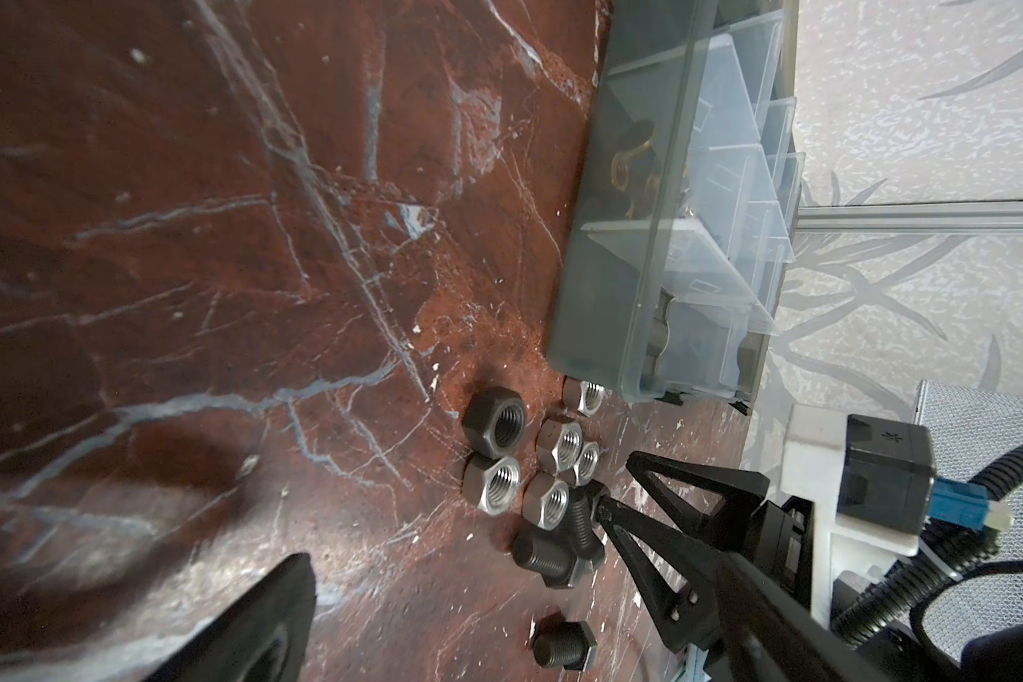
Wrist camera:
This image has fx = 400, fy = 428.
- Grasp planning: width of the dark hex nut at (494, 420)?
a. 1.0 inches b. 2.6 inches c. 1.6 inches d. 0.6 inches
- a
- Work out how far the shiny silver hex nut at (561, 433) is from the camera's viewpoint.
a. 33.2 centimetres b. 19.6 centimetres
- b
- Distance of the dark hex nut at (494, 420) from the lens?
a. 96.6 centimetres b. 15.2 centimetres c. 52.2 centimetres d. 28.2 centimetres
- b
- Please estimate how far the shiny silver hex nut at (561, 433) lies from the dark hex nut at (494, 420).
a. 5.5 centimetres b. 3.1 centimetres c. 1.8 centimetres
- a
